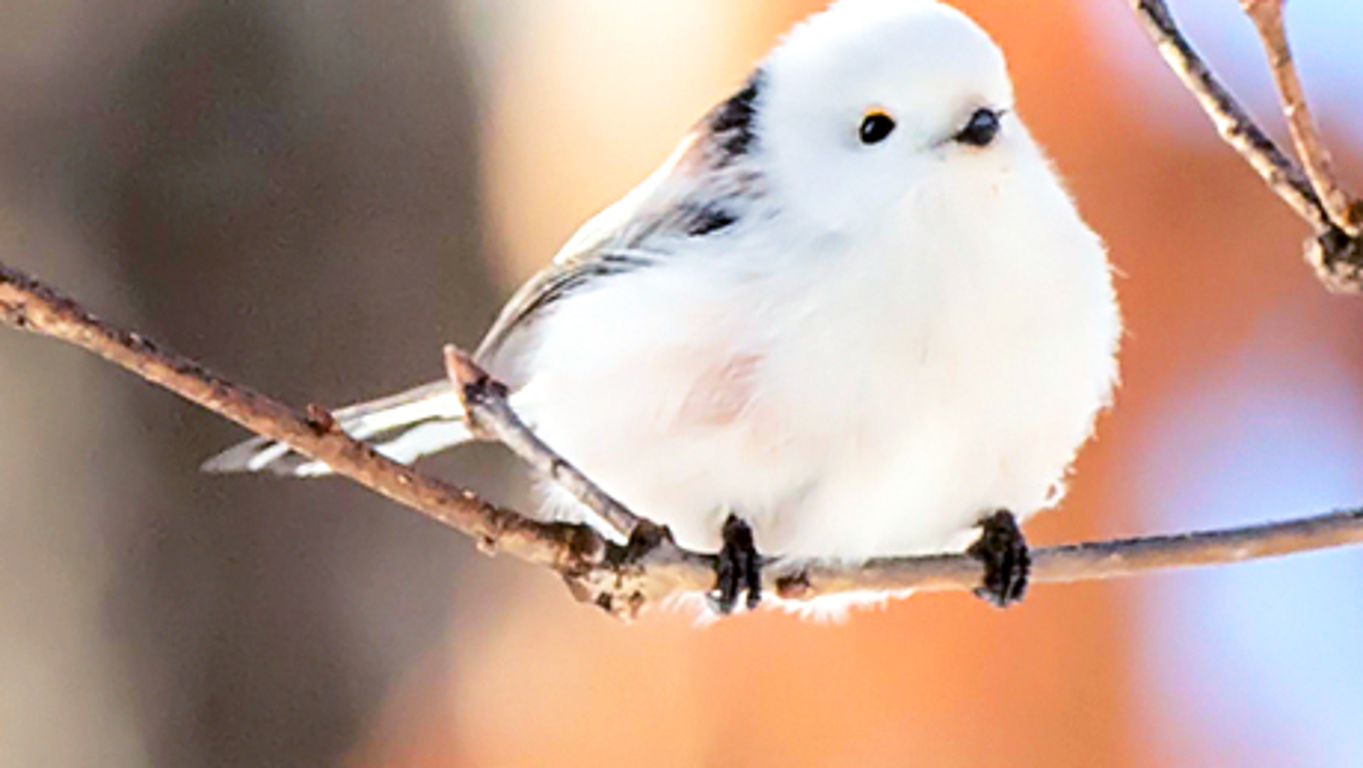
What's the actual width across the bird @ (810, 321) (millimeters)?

59 mm or so.

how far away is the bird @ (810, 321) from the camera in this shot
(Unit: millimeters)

Close to 280 mm.

